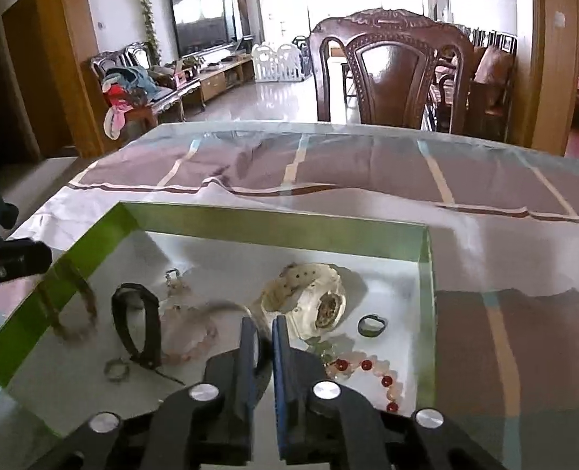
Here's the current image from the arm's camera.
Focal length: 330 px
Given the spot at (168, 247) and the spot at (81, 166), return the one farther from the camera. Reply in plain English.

Of the pair the spot at (168, 247) and the spot at (81, 166), the one farther out is the spot at (81, 166).

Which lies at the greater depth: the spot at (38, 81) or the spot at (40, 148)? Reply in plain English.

Given the spot at (38, 81) and the spot at (40, 148), the farther one from the lens is the spot at (40, 148).

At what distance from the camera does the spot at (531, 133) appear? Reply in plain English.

The range from the camera to the spot at (531, 133) is 160 centimetres.

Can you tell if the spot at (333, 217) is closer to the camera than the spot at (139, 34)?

Yep

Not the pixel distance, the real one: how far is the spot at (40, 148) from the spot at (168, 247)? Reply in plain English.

The distance of the spot at (40, 148) from the spot at (168, 247) is about 418 centimetres.

